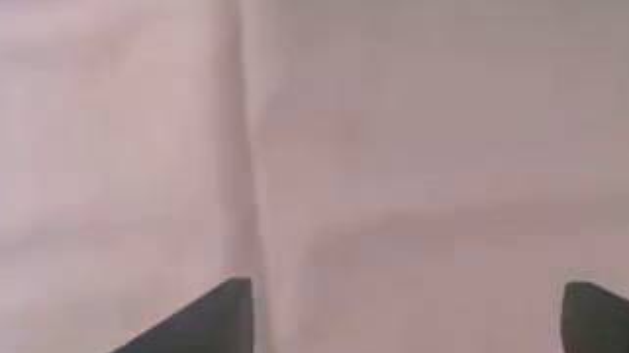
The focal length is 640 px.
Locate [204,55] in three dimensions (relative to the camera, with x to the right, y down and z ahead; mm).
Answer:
(-41, -45, 247)

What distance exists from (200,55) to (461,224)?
115mm

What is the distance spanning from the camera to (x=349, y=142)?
0.229 meters

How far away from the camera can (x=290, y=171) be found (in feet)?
0.757

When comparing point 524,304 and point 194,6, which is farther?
point 194,6

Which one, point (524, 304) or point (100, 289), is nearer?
point (524, 304)

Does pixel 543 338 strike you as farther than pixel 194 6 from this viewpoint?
No

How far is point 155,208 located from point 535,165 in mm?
135

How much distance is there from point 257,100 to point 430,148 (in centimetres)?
6.6

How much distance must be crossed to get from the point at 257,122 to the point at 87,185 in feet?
0.219

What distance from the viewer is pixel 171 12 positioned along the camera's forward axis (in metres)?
0.253

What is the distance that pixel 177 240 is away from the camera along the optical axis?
23.2cm

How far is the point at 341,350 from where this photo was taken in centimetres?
21.3

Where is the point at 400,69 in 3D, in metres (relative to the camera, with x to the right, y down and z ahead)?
(0.031, -0.038, 0.232)

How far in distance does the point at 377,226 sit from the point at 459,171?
1.34 inches

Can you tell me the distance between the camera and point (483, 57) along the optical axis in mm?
227

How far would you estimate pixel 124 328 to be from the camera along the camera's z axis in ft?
0.746

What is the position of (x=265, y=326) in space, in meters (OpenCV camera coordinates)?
(-0.017, 0.052, 0.220)

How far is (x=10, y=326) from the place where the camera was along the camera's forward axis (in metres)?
0.231

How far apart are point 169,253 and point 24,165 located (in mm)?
63

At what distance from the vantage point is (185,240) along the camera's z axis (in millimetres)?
232
